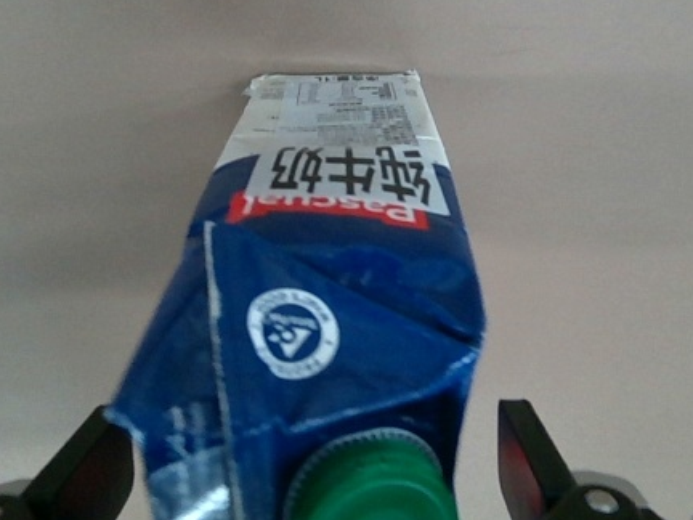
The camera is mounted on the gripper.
the green cap located at (369, 504) left-right relation to gripper	Right.
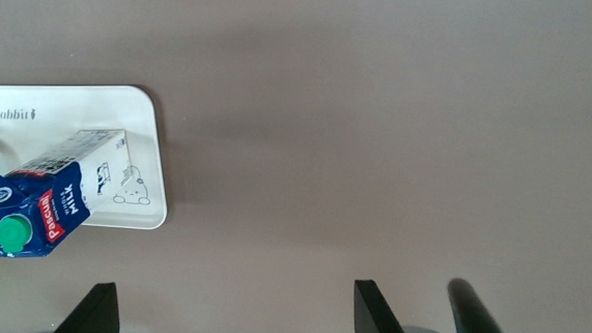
the green cap located at (15, 228) left-right relation to gripper	Left.
